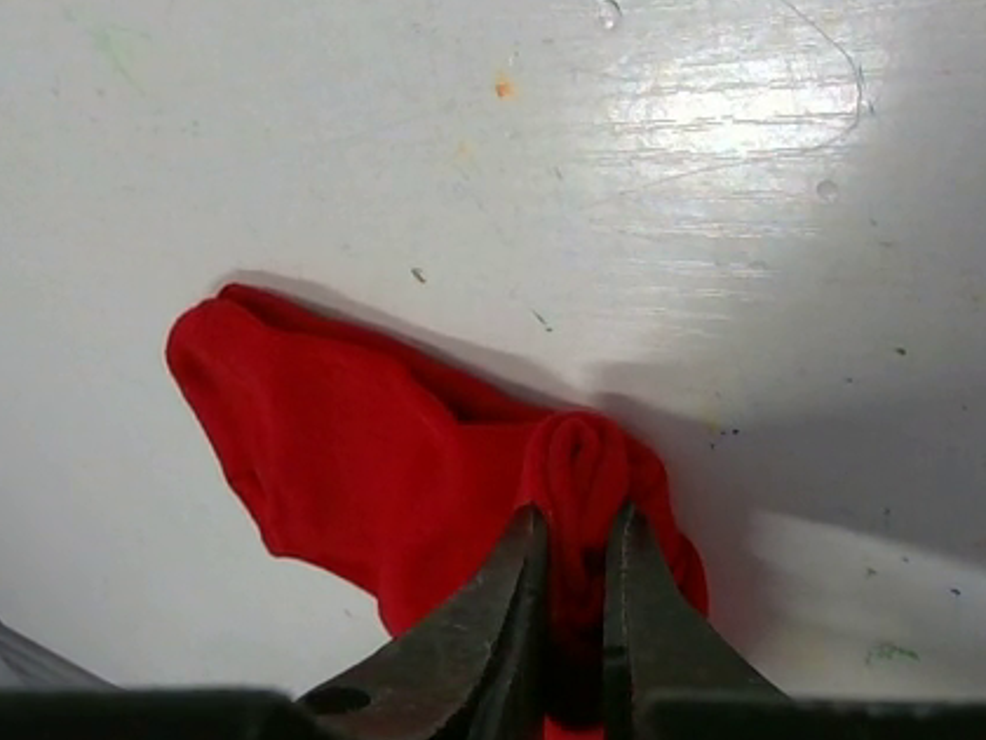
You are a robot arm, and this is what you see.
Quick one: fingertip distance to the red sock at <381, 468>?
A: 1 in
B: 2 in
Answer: B: 2 in
